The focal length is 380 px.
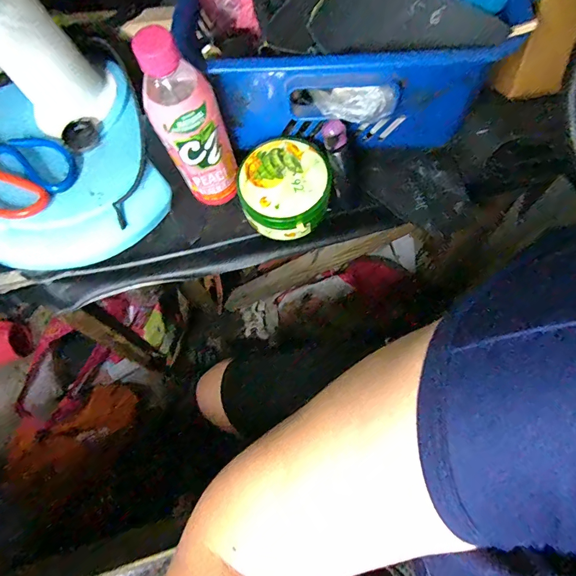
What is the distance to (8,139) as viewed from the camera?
1.419 feet

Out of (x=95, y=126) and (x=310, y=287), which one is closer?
(x=95, y=126)

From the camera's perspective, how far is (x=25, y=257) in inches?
16.47

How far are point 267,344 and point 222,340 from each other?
130mm

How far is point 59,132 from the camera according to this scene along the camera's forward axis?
17.30 inches

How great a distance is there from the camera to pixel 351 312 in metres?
1.03

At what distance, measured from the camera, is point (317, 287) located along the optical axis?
102.5cm

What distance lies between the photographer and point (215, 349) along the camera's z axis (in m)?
1.08

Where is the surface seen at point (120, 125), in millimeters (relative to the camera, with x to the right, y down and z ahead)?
(-191, -186, 436)

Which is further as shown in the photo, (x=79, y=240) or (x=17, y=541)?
(x=17, y=541)

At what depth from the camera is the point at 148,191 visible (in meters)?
0.43

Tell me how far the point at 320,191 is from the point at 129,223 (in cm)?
21.5

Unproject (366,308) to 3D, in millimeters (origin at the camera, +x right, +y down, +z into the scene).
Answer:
(208, 54, 1012)

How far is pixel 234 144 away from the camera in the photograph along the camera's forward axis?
44.8 cm

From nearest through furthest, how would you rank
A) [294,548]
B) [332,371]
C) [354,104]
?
[294,548] → [354,104] → [332,371]

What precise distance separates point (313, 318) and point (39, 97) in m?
0.79

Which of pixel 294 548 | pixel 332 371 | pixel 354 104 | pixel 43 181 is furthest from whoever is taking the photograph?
pixel 332 371

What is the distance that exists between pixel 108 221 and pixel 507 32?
0.42 metres

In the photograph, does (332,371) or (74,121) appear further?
(332,371)

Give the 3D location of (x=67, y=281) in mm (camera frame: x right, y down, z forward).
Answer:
(-265, -8, 458)

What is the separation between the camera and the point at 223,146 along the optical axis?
0.39 metres

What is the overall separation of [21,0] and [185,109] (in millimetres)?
197

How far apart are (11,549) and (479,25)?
1094mm
